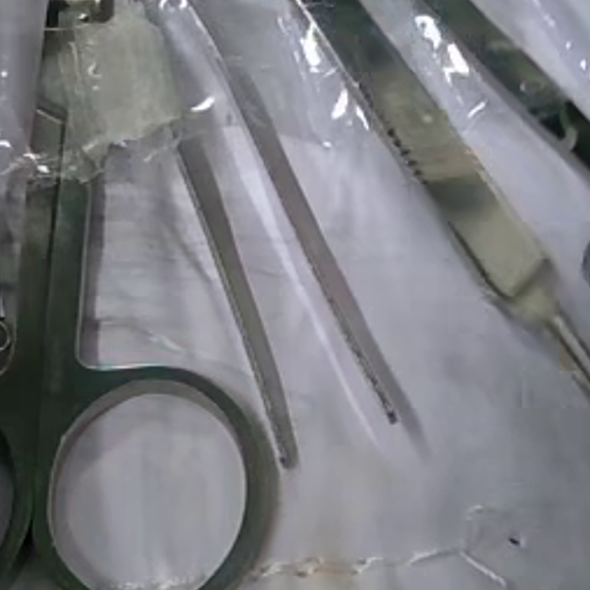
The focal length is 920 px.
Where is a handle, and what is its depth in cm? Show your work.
Position in the image: (101, 390)
Edges: (38, 489), (273, 507)
Size in pixels = sqrt((273 - 38)^2 + (507 - 489)^2) = 236 px
True size: about 2.3 cm
Depth = focal length * true size / size in pixels = 920 * 2.3 / 236 = 9.0 cm
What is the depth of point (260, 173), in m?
0.115
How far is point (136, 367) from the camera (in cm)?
9.8
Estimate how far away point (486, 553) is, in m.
0.083
